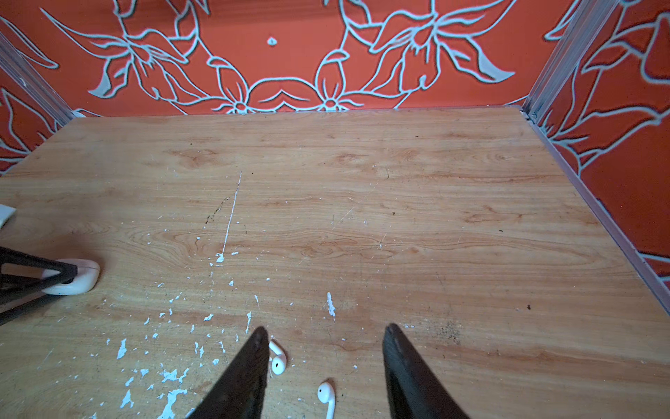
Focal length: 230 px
Query: How far away from the viewer does point (252, 294) sit?
A: 3 inches
B: 2 inches
C: 6 inches
D: 12 inches
Result: D: 12 inches
Query: I need to know if point (437, 214) is closer than 20 inches to the camera.
A: Yes
B: No
Result: A: Yes
Query: Of point (199, 91) and point (242, 309), which one is farther from the camera?
A: point (199, 91)
B: point (242, 309)
Result: A: point (199, 91)
Query: Distance between point (242, 309) and point (437, 214) please
A: 19 inches
B: 29 inches
C: 12 inches
D: 8 inches
Result: C: 12 inches
Query: How far is point (533, 318) located from point (252, 294)?
A: 13 inches
B: 28 inches
C: 129 inches
D: 60 inches
Result: A: 13 inches
Query: From point (480, 304), how far is point (316, 306)?
A: 13 inches
B: 8 inches
C: 23 inches
Result: B: 8 inches
